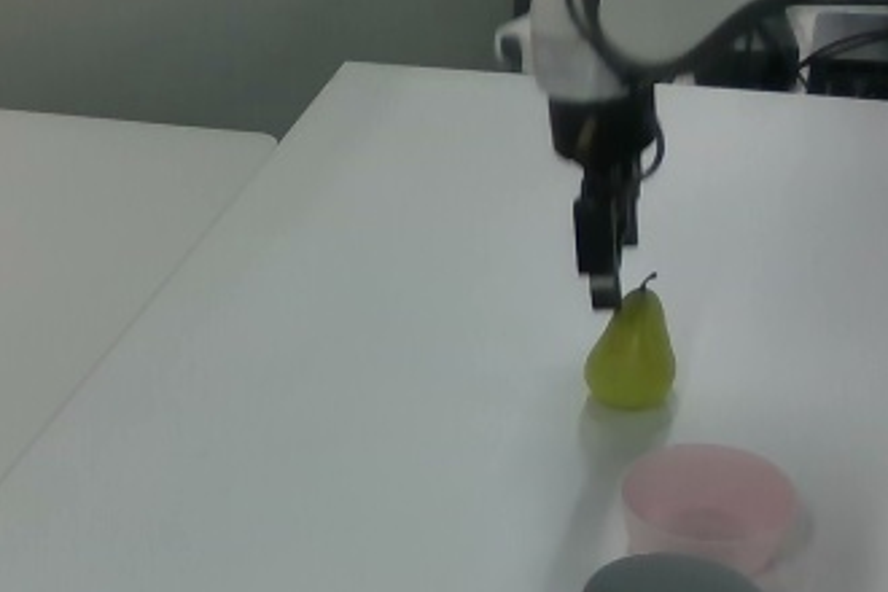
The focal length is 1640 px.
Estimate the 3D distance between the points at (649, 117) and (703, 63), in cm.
16.1
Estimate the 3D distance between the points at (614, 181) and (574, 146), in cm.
3.9
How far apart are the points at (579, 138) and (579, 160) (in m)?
0.017
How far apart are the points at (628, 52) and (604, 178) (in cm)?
17.9
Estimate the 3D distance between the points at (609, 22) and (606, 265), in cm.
22.4
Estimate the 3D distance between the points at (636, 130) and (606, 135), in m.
0.022
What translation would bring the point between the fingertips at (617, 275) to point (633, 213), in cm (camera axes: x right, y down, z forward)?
1.5, -5.0, 1.0
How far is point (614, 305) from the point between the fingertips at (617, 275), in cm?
5.8
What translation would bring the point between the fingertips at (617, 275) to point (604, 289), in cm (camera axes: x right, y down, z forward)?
-2.2, 1.8, -5.5
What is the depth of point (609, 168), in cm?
116.8
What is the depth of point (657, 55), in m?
0.992
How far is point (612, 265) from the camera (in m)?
1.175
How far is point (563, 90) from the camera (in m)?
1.136
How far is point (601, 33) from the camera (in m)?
1.009
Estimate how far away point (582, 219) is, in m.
1.164
